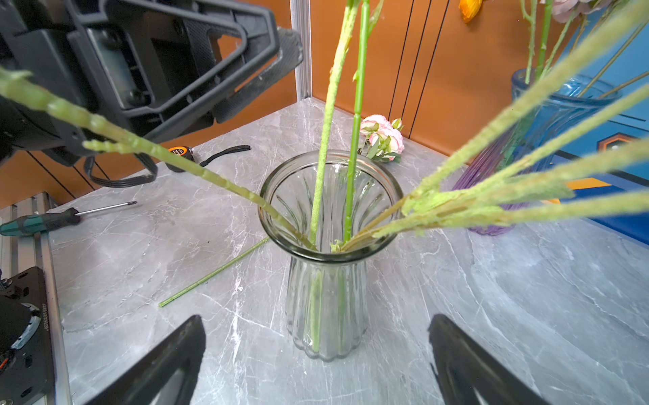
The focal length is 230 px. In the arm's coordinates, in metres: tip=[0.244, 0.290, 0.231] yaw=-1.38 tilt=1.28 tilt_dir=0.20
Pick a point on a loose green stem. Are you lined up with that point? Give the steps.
Loose green stem: at (214, 273)
Going straight down, the gripper lands at: (319, 403)
Offset right in the picture ~ -0.158 m
Offset up in the picture ~ 0.146 m
Picture right, in the arm's axes = (cos(yaw), sin(yaw)) = (cos(-1.38), sin(-1.38)) = (0.190, -0.982)
Picture up, in the arm's axes = (-sin(yaw), cos(yaw)) = (0.982, 0.190)
Move = offset right * picture right + offset up * picture up = -0.158 * (0.190, -0.982) + 0.146 * (0.982, 0.190) = (0.113, 0.183) m
New position = tip + move = (0.244, 0.290) + (0.113, 0.183) = (0.357, 0.473) m
Length of the move = sqrt(0.113**2 + 0.183**2) = 0.215 m
Lined up (within 0.02 m)? 0.215 >= 0.02, so no
